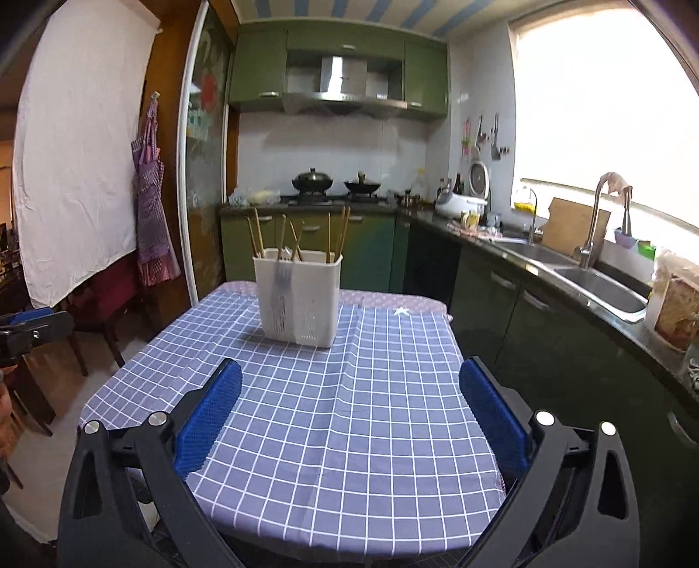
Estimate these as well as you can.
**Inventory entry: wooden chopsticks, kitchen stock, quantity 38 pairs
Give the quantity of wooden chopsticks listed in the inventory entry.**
38 pairs

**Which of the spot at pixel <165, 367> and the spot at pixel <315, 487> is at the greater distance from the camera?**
The spot at pixel <165, 367>

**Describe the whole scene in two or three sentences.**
A table with a blue and white checked cloth stands in the middle of a kitchen, holding a white container with several sticks in it. Behind it are green cabinets, a stove with two pans and a range hood, while a counter with a double sink runs along the right under a bright window. An apron and a white cloth hang on the left, and dark gripper jaws with blue pads show in the foreground.

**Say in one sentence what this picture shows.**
A kitchen with green cabinets is seen from a robot's viewpoint, with gripper jaws in front of a table covered by a checked cloth.

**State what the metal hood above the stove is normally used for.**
Drawing away cooking smoke and steam

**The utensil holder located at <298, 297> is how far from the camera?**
Approximately 17.1 inches

